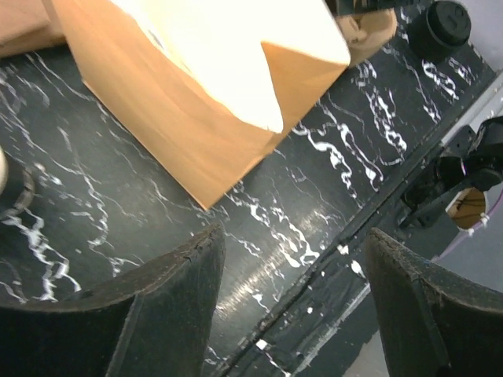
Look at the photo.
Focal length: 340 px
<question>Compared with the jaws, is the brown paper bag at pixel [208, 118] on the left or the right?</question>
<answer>I'd say left.</answer>
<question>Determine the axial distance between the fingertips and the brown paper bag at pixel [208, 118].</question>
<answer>Around 8.1cm forward.</answer>
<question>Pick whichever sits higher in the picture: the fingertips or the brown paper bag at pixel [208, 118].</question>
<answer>In the picture, the brown paper bag at pixel [208, 118] appears higher than the fingertips.</answer>
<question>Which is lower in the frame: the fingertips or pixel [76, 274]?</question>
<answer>Pixel [76, 274] is lower in the frame.</answer>
